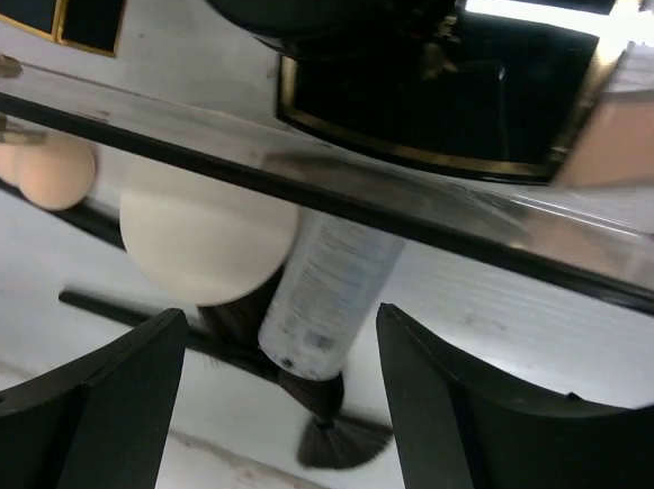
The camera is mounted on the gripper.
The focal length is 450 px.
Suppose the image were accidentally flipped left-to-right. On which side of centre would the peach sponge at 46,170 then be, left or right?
right
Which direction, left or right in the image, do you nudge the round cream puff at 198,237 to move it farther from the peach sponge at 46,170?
right
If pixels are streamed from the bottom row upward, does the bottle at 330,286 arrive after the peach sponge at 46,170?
no
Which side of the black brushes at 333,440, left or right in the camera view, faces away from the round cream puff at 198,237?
right
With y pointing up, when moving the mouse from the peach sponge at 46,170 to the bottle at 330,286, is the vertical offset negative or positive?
negative
